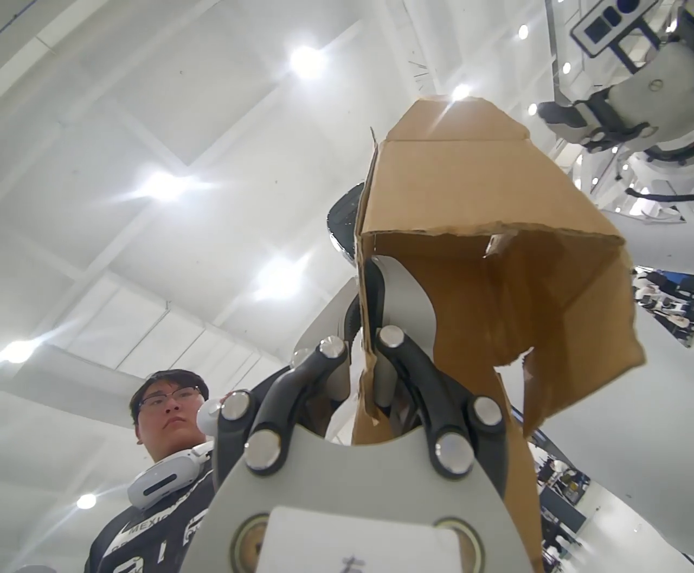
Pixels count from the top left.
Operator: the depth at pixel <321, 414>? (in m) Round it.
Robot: 0.08 meters.
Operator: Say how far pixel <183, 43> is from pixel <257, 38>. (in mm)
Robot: 820 millimeters.
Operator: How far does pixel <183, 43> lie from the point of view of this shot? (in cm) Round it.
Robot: 262 centimeters.
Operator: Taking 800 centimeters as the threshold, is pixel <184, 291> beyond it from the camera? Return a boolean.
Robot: False
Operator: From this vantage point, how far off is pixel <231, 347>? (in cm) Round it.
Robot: 433 centimeters.
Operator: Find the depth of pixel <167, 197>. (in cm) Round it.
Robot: 316 centimeters.
